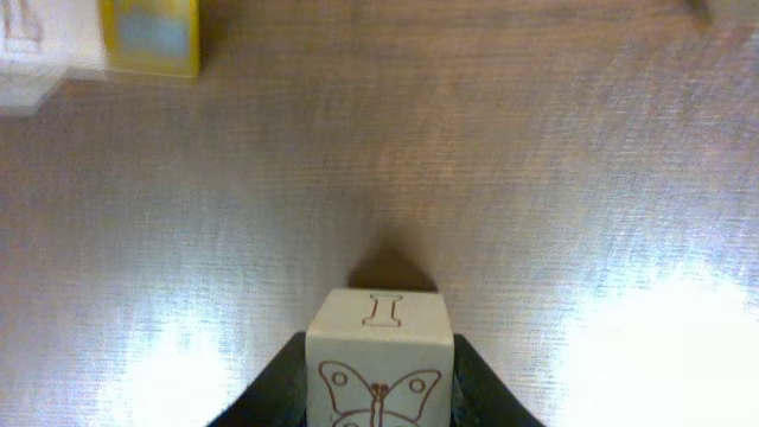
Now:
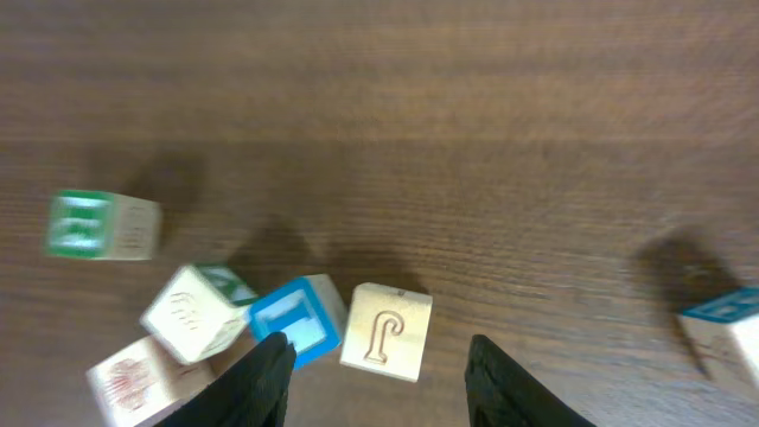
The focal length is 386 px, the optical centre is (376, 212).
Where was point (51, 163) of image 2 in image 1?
out of view
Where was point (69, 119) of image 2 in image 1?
out of view
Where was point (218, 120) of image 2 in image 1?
out of view
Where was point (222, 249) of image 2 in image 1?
out of view
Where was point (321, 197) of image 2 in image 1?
out of view
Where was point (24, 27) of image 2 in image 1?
out of view
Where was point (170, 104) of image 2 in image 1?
out of view
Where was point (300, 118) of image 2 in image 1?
out of view
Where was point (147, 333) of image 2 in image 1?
out of view
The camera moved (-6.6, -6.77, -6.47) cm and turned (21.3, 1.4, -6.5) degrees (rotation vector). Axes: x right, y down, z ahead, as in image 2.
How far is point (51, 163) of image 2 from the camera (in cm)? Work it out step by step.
In image 1: out of view, so can't triangulate
Depth by eye ≈ 21.6 cm
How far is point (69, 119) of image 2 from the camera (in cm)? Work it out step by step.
In image 1: out of view, so can't triangulate
Depth by eye ≈ 21.9 cm
